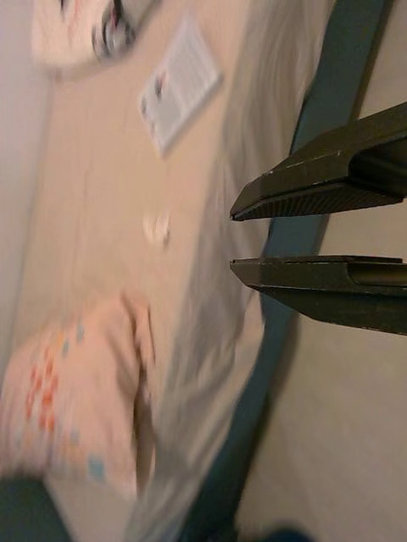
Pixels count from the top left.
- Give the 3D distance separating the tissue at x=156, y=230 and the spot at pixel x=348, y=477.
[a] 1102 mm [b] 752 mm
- b
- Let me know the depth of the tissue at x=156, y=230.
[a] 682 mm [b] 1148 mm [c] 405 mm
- a
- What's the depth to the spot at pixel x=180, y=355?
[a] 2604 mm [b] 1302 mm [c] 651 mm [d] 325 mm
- c
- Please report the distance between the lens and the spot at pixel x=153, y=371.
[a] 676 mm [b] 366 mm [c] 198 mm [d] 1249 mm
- a
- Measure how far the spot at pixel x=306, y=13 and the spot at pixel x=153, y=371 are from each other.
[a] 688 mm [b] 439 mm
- a
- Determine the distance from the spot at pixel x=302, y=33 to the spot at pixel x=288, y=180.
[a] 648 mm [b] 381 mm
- a
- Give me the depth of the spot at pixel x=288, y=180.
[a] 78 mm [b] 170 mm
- a
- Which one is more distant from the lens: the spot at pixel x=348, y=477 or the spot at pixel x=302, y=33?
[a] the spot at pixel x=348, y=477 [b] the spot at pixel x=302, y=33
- a
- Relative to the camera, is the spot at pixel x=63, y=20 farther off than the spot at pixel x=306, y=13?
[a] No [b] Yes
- b
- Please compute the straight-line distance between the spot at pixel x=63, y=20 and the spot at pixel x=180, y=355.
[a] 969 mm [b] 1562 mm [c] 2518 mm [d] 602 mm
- a
